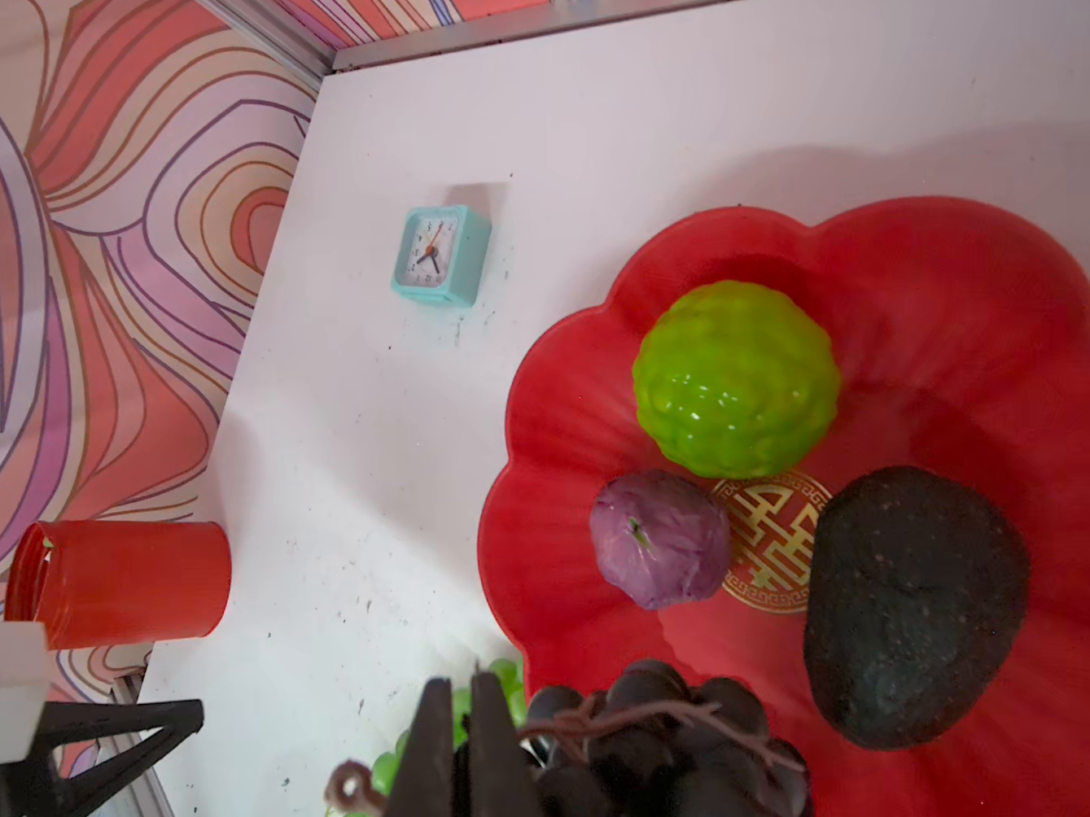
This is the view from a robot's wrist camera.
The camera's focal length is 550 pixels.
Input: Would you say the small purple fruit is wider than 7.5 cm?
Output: Nope
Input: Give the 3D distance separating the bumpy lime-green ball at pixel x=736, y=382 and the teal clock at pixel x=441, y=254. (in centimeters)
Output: The distance is about 23.8 cm.
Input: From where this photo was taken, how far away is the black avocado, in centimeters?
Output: About 17.2 cm from the camera.
